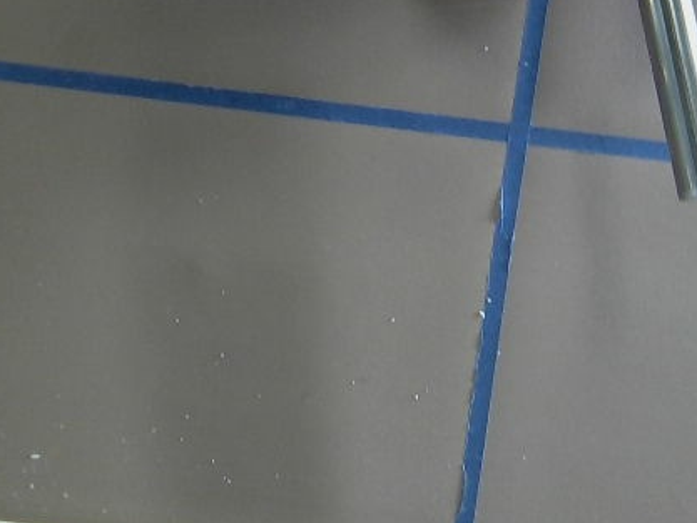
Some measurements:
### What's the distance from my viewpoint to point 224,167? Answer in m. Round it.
About 0.39 metres.

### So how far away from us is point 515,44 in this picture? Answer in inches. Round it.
Approximately 14 inches.

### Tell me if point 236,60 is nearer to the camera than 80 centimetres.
yes

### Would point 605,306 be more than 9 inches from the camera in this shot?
yes

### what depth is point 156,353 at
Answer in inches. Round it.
That's 16 inches.

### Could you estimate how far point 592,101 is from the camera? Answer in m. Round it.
Close to 0.36 metres.

